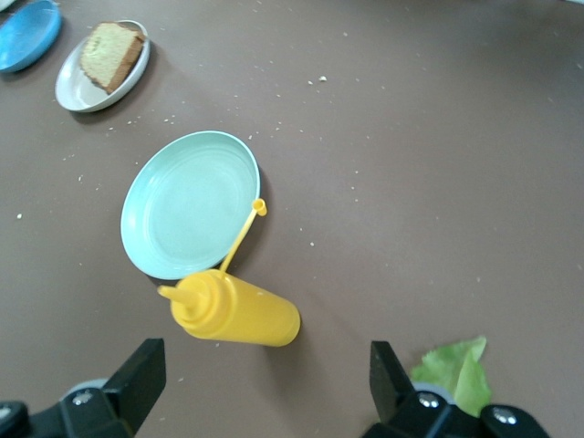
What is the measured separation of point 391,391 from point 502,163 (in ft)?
1.021

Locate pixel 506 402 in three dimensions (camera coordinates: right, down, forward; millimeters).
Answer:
(169, 145, 278)

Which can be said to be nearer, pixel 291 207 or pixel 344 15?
pixel 291 207

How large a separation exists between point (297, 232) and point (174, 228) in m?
0.164

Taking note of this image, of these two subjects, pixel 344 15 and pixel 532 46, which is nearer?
pixel 532 46

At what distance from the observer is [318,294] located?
0.361 metres

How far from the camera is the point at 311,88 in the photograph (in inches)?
18.34

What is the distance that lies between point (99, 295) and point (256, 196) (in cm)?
25.4

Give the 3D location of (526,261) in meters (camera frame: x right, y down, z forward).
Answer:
(0.205, 0.036, 0.309)

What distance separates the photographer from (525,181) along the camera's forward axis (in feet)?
1.096

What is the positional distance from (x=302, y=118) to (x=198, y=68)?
225 mm

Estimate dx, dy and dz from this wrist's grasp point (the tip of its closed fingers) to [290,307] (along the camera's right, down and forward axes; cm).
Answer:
(0.7, 2.4, 17.9)

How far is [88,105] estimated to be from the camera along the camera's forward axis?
61.2 centimetres

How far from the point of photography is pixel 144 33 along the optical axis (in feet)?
1.949

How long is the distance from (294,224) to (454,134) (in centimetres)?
19.8

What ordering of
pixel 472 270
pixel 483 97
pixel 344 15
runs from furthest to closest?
pixel 344 15 → pixel 483 97 → pixel 472 270

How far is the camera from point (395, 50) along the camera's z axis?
1.452 feet

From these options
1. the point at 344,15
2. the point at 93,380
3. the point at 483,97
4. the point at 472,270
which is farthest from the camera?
the point at 344,15

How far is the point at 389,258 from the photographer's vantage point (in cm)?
35.1

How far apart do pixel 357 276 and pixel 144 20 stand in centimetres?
64.3

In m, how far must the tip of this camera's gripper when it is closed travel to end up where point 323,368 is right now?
0.192

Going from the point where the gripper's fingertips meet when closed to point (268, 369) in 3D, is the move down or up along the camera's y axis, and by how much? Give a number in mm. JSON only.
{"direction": "down", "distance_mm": 88}

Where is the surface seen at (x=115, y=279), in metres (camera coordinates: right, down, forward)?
(-0.234, 0.077, 0.459)

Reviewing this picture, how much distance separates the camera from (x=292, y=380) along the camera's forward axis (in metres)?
0.339

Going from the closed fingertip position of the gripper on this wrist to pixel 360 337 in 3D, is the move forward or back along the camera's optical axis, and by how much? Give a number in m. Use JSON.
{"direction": "forward", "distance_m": 0.169}

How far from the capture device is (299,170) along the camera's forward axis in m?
0.424

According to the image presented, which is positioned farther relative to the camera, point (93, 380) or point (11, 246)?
point (11, 246)
